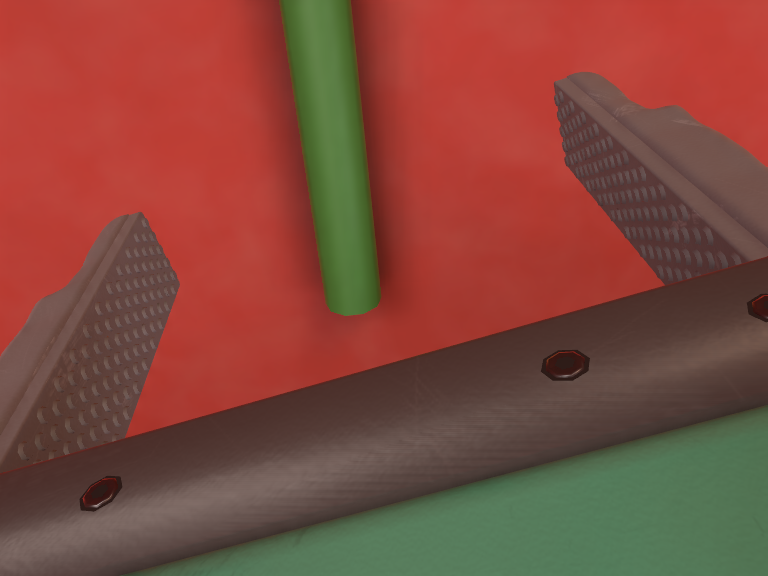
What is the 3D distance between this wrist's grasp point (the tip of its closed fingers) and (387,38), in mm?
224

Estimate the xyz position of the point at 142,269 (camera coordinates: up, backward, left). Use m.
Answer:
(0.005, -0.172, 0.060)

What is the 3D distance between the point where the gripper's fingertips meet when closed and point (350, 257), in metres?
0.225

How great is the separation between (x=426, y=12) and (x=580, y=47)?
9.0cm

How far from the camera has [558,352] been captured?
71 mm

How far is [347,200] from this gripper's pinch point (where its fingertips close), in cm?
20.7

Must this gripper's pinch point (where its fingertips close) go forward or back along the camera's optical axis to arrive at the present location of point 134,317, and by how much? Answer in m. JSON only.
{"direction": "back", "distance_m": 0.023}

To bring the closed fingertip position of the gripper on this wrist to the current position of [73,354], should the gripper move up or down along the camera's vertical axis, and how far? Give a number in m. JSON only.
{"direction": "down", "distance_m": 0.039}

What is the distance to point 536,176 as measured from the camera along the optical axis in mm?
427

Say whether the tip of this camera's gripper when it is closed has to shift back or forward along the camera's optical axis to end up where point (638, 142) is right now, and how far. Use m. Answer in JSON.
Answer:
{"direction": "back", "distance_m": 0.053}

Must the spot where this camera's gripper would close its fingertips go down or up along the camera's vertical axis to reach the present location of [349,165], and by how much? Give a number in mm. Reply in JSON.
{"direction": "up", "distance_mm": 41}

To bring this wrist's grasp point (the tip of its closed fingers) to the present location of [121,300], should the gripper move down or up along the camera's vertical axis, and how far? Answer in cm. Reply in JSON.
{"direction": "down", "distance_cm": 2.9}

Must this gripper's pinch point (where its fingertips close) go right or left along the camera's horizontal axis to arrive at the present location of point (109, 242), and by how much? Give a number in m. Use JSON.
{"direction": "left", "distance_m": 0.059}

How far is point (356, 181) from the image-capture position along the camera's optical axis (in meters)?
0.387

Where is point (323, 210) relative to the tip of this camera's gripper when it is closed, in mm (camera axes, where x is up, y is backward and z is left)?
(18, -211, 27)

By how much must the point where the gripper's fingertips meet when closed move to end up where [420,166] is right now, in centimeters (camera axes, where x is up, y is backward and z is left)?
(4.7, -23.4, -3.0)

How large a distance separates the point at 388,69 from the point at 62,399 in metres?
0.305

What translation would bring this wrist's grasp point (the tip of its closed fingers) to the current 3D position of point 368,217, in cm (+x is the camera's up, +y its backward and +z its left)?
(1.5, -22.1, 0.2)

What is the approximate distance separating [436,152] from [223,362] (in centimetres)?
20.7

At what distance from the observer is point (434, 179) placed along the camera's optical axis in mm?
423
